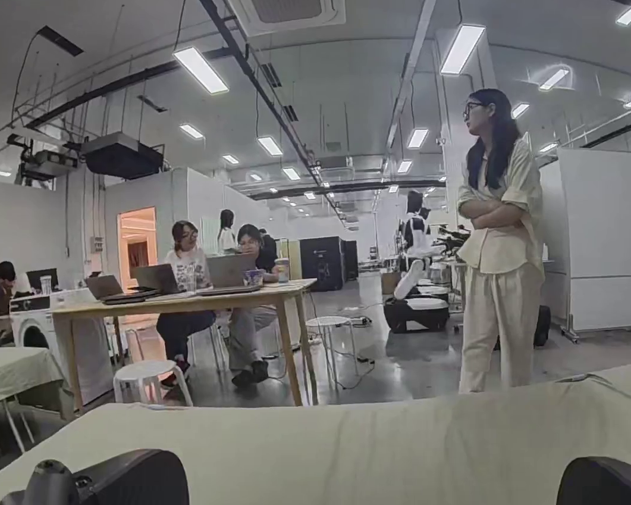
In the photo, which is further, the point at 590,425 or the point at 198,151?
the point at 198,151

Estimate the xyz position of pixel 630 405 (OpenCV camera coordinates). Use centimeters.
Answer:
(74.9, 35.2, 50.6)

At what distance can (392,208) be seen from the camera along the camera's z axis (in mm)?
7390

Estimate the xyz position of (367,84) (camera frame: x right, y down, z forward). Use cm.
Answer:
(93.9, -348.9, 644.8)

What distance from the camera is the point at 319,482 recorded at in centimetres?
52.0

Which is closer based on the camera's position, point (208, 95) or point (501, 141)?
point (501, 141)

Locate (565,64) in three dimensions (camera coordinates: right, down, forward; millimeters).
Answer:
(4881, -4179, 5063)

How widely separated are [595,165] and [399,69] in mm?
4722

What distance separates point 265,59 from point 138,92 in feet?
8.72

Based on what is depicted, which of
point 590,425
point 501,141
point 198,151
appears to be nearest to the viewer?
point 590,425

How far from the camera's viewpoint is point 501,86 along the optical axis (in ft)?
18.11

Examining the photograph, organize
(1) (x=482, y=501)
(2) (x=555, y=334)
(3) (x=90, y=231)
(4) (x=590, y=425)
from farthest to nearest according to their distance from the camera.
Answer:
(3) (x=90, y=231) → (2) (x=555, y=334) → (4) (x=590, y=425) → (1) (x=482, y=501)

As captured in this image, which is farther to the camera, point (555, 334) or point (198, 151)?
point (198, 151)

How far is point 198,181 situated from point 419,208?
487.5 centimetres

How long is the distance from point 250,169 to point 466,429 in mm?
8114

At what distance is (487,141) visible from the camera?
4.181 ft

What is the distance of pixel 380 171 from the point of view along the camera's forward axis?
7960mm

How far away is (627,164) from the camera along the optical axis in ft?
7.06

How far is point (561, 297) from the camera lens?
2.58m

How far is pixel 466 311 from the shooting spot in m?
1.32

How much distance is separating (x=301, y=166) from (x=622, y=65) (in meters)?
7.83

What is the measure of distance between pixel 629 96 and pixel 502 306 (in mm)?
8112

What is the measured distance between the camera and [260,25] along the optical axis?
2.92 metres
